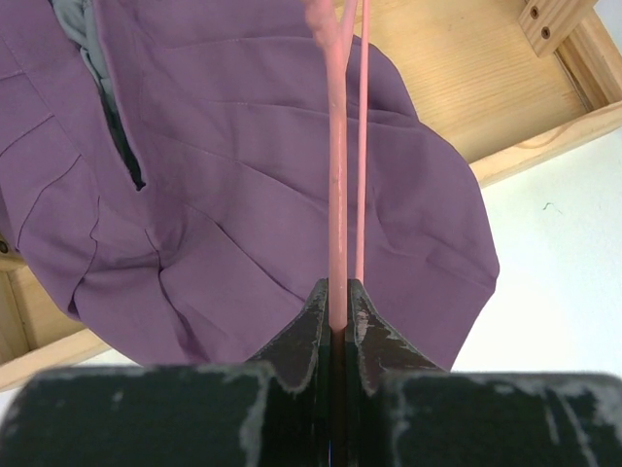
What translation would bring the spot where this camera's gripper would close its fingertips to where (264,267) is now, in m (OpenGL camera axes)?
(-0.044, -0.005, -0.162)

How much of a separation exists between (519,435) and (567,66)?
45.2cm

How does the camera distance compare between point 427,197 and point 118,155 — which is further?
point 427,197

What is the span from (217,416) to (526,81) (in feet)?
1.45

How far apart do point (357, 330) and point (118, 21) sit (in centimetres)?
31.7

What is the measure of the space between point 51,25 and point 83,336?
222 mm

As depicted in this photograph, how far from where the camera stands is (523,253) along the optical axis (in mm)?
361

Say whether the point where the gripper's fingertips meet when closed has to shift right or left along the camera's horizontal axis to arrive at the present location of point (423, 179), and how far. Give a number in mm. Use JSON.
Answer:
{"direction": "right", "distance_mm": 74}

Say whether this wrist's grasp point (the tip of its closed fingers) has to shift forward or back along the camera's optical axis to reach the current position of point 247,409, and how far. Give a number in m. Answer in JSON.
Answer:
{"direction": "back", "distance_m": 0.117}

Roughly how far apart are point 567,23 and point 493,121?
0.10m

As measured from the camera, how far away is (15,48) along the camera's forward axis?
0.31 meters

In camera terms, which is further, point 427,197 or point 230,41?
point 230,41

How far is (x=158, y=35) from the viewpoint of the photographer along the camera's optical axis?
33.9cm

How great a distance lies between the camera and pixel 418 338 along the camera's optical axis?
0.34m

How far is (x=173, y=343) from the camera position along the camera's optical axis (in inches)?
11.99

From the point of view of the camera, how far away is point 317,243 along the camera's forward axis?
30.9 cm

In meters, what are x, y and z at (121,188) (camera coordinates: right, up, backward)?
(-0.114, 0.027, -0.264)

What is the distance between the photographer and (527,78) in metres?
0.38

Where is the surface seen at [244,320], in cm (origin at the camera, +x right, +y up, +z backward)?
(-4.8, -6.4, -31.3)

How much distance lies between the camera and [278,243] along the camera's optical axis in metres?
0.31

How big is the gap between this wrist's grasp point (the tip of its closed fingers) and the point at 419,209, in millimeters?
186

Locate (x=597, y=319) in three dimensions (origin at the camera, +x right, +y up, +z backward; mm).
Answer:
(252, -76, -347)

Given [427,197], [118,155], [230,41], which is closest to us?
[118,155]

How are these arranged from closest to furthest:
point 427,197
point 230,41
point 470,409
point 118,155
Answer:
point 470,409, point 118,155, point 427,197, point 230,41

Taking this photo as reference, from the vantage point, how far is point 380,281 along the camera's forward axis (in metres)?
0.33

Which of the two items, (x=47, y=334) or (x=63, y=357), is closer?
(x=63, y=357)

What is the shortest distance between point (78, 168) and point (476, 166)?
29.1 cm
